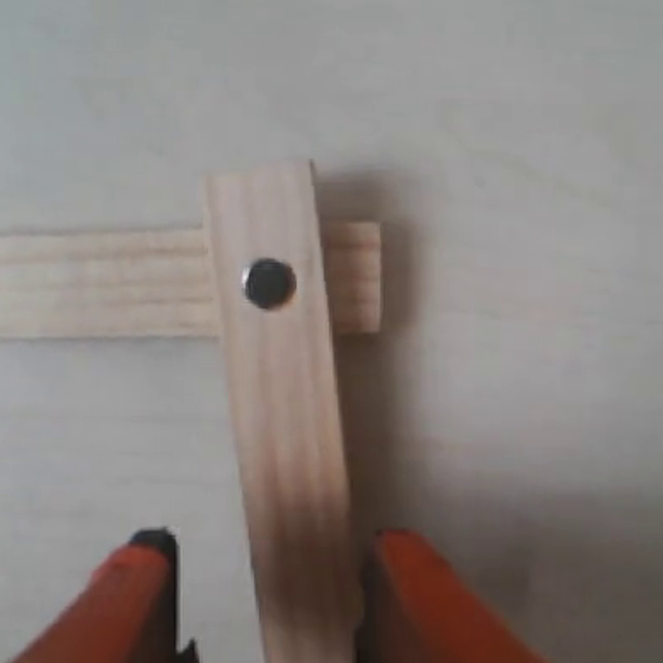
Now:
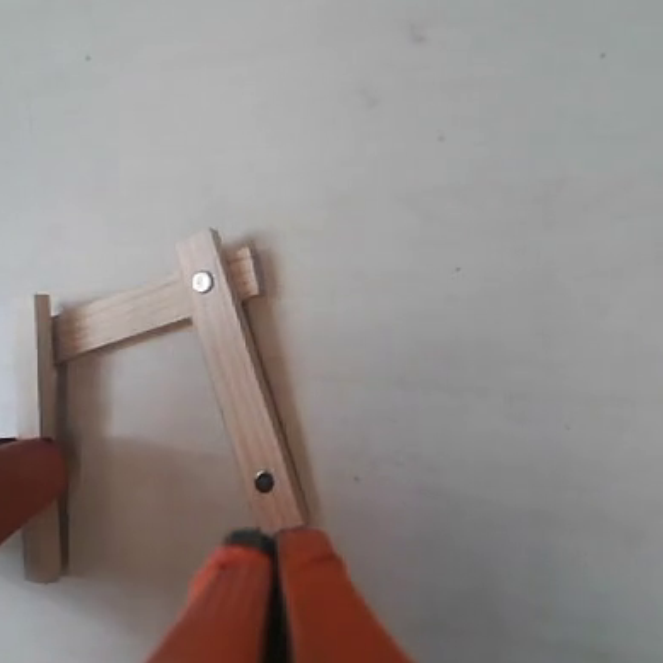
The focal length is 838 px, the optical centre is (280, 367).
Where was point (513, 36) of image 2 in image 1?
out of view
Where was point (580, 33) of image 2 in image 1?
out of view
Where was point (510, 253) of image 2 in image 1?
out of view
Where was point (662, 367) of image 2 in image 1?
out of view
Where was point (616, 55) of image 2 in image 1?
out of view
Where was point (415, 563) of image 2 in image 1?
out of view
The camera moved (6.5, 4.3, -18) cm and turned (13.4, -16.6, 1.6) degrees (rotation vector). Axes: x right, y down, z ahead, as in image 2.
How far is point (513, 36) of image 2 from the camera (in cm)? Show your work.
Match in image 1: out of view, so can't triangulate
Depth by eye ≈ 27.7 cm
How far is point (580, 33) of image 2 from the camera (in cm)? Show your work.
Match in image 1: out of view, so can't triangulate
Depth by eye ≈ 26.9 cm
